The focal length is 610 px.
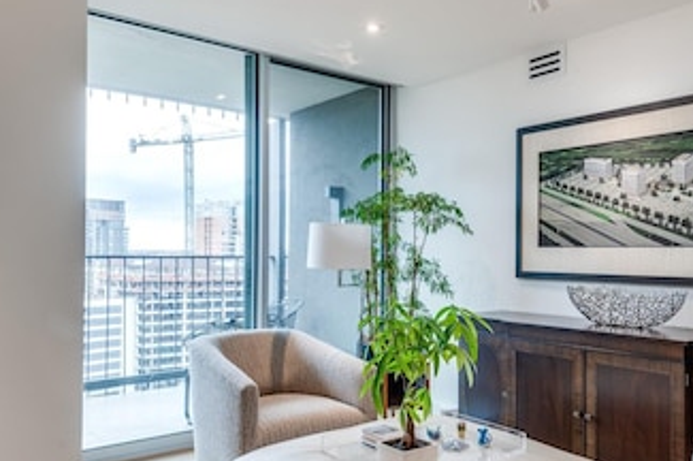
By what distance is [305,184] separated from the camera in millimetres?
4343

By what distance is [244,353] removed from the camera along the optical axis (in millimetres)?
3259

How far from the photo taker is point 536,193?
11.9ft

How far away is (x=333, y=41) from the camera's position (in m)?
3.72

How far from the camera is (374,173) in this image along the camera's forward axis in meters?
4.69

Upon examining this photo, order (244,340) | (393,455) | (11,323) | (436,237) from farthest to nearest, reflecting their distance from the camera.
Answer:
(436,237) → (244,340) → (11,323) → (393,455)

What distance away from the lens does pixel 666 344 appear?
2.44 meters

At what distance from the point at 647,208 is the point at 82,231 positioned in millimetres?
2745

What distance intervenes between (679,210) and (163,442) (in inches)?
124

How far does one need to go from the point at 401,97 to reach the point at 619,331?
8.83 feet

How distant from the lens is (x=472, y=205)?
4.13m

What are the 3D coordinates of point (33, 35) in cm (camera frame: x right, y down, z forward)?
(-137, -85, 284)

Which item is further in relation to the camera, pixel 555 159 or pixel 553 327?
pixel 555 159

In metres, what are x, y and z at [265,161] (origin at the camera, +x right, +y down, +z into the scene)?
(-0.50, -0.44, 3.97)

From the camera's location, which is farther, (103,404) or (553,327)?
(103,404)

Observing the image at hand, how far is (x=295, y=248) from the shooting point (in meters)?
4.29

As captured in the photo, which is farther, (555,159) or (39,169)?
(555,159)

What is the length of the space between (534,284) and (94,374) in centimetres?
268

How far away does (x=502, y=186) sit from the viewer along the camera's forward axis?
12.8 ft

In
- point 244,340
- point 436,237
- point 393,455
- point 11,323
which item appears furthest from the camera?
point 436,237

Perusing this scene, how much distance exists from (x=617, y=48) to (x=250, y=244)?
8.02 ft

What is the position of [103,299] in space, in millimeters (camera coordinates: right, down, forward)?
(-1404, 411, 3670)

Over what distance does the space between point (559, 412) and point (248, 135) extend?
2.50 metres
